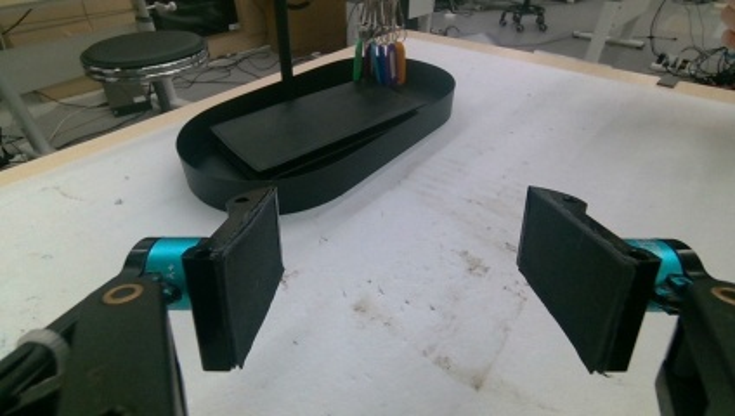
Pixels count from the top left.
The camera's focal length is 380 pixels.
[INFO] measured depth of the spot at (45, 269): 22.8 centimeters
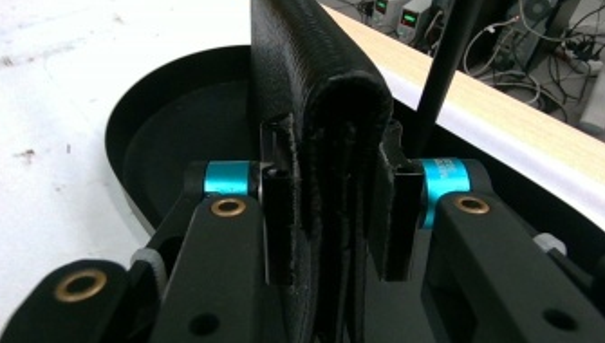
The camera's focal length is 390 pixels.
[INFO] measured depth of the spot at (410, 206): 8.6 centimeters
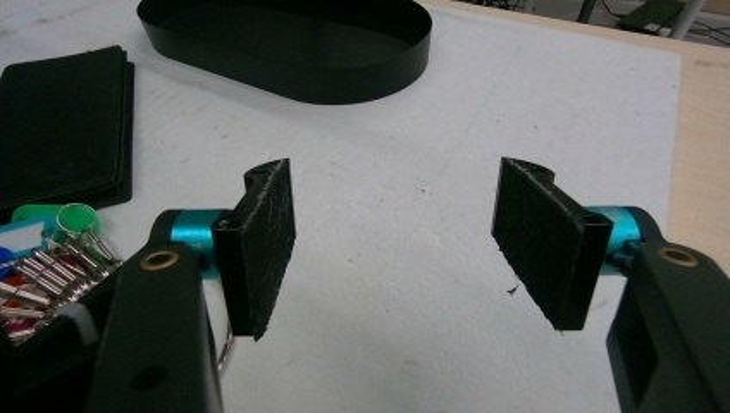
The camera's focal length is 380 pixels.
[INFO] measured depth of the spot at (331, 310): 17.2 centimeters
